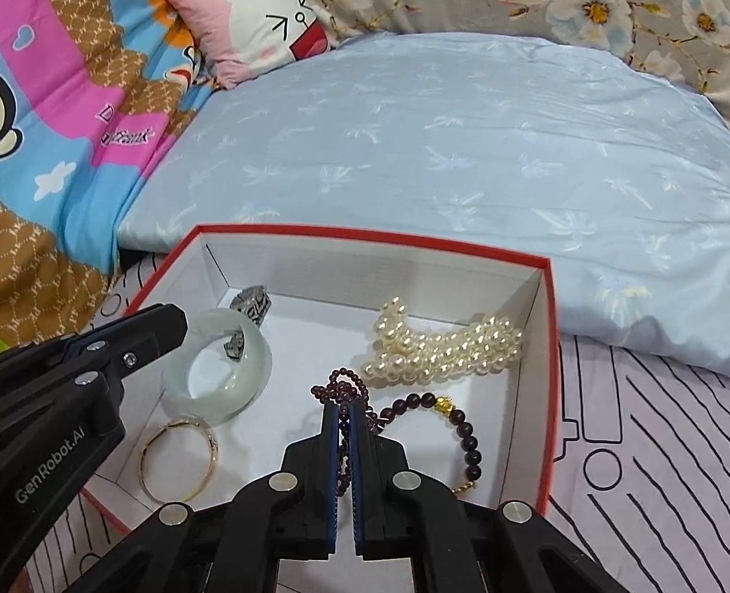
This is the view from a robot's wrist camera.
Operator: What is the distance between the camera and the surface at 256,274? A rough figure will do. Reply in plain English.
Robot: Measured from the camera, the surface at 256,274 is 24 centimeters away.
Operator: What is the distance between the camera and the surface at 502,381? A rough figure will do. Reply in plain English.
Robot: Measured from the camera, the surface at 502,381 is 19 centimeters away.
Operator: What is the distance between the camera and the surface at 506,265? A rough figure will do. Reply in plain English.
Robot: Measured from the camera, the surface at 506,265 is 17 centimeters away.
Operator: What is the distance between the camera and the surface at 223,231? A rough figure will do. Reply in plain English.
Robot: Measured from the camera, the surface at 223,231 is 22 centimeters away.
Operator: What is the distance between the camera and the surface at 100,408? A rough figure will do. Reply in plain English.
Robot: Measured from the camera, the surface at 100,408 is 6 centimeters away.
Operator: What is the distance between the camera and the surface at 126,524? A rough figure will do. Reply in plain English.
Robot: Measured from the camera, the surface at 126,524 is 14 centimeters away.
